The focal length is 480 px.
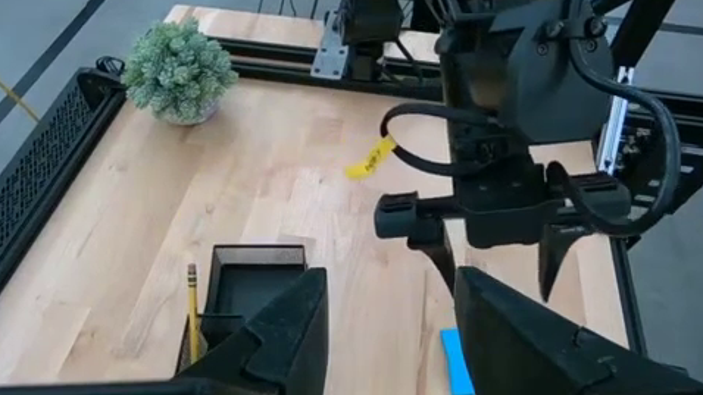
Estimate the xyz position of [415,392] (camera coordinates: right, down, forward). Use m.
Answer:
(0.067, 0.206, 0.498)

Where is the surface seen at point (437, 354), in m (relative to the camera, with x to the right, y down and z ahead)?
(0.095, 0.174, 0.524)

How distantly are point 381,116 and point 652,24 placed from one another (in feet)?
1.246

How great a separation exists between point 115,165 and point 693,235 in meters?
1.823

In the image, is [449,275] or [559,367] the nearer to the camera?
[559,367]

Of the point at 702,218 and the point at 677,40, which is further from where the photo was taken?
the point at 677,40

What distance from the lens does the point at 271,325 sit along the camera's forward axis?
7.4 centimetres

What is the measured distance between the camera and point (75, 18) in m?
2.275

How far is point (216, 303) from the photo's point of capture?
1.805ft

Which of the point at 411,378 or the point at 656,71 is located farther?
the point at 656,71

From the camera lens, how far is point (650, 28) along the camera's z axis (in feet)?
2.023

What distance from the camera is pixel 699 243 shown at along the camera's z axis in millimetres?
1633

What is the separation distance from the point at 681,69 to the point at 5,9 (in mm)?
3260

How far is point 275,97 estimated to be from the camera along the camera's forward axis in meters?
0.764

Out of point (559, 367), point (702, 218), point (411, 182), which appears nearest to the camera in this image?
point (559, 367)

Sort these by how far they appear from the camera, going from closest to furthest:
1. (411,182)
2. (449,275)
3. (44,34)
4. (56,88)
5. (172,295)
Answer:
(449,275), (172,295), (411,182), (56,88), (44,34)

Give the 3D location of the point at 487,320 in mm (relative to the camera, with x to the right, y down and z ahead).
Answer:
(24, 22, 86)

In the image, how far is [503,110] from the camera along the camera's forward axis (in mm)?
259

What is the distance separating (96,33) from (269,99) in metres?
1.897

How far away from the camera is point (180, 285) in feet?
1.847

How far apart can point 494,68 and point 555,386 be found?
0.225 metres

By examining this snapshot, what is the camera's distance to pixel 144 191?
643mm
